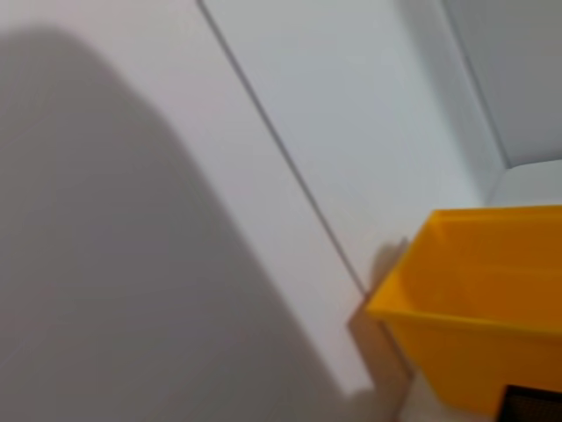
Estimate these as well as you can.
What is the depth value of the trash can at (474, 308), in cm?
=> The depth is 52.2 centimeters.
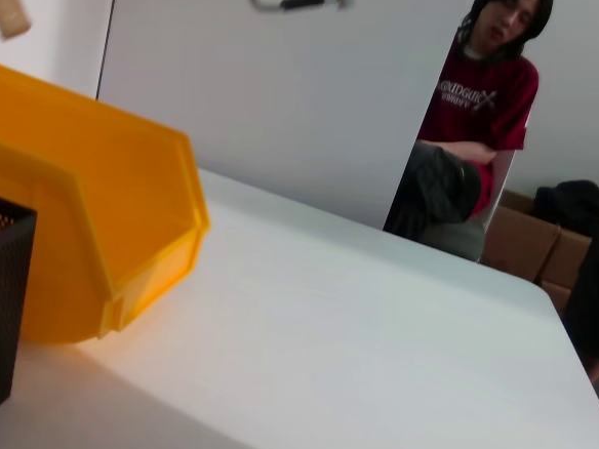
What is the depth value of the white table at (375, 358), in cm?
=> The depth is 48.6 centimeters.
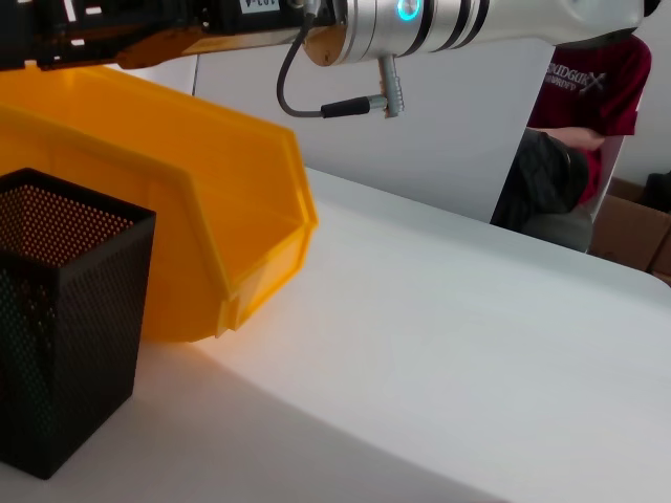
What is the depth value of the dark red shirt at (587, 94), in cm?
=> The depth is 211.2 centimeters.
